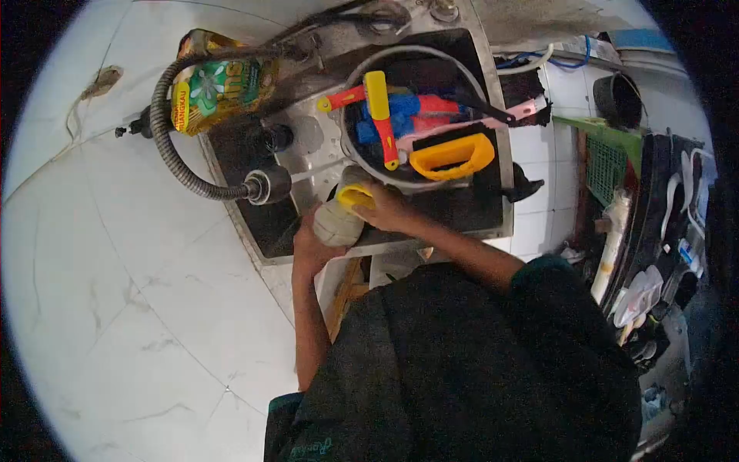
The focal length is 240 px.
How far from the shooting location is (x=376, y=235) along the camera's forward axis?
514mm

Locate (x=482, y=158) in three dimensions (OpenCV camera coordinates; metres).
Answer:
(0.146, -0.100, 0.252)

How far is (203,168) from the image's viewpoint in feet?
1.50

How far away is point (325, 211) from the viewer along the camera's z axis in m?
0.48

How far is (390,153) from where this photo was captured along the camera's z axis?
32.5 centimetres

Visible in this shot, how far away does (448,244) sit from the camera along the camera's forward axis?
0.36m

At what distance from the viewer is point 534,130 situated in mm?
837

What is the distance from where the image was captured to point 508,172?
1.093ft

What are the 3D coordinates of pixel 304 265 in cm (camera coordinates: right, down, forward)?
(-10.3, 4.7, 40.4)

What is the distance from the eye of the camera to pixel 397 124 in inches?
12.80

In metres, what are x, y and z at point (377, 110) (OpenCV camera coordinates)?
(0.019, -0.176, 0.289)

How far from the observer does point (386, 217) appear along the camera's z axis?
410 mm

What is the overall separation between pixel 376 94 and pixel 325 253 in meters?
0.28

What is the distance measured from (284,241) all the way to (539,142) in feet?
4.02
